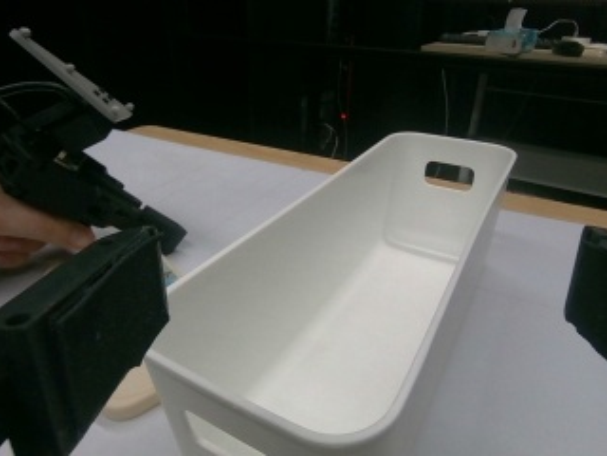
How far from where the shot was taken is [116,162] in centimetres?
54.9

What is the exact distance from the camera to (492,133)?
1.624 m

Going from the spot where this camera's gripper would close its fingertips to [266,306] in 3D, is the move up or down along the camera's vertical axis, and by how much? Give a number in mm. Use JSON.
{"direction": "down", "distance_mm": 34}

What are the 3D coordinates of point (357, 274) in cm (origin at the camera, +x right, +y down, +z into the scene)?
(4.3, 3.6, 32.0)

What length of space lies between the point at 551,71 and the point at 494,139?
2.315 ft

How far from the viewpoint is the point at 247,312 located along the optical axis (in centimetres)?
21.0

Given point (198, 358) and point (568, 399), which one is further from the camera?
point (568, 399)

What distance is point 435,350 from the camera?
15.0 centimetres

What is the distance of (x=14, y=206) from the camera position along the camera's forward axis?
0.297m

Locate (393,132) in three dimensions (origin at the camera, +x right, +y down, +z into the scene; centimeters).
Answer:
(40.5, -42.8, 182.2)

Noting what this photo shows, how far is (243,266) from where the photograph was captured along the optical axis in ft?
0.650

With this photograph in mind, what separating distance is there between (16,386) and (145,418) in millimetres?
189

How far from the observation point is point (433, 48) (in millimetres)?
1255

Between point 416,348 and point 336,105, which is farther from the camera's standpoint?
point 336,105

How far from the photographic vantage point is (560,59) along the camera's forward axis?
38.94 inches

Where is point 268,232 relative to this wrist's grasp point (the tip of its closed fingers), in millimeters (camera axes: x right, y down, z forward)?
(-34, -6, 98)

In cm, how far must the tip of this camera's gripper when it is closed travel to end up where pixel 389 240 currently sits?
25.5

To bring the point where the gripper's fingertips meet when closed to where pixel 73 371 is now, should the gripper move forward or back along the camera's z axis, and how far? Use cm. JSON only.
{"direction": "back", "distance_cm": 4.8}

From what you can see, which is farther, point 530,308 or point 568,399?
point 530,308

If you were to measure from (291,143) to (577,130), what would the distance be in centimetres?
113.5

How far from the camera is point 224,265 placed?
0.610ft

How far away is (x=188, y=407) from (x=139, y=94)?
1.604 m

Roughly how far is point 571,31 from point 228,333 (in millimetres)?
1736

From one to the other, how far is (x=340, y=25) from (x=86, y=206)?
202.7cm

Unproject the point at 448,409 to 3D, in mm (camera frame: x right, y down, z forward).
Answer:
(80, 101, 222)

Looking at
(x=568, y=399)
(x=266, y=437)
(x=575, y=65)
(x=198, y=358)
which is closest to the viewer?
(x=266, y=437)

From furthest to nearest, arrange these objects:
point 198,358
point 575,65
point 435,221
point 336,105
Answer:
1. point 336,105
2. point 575,65
3. point 435,221
4. point 198,358
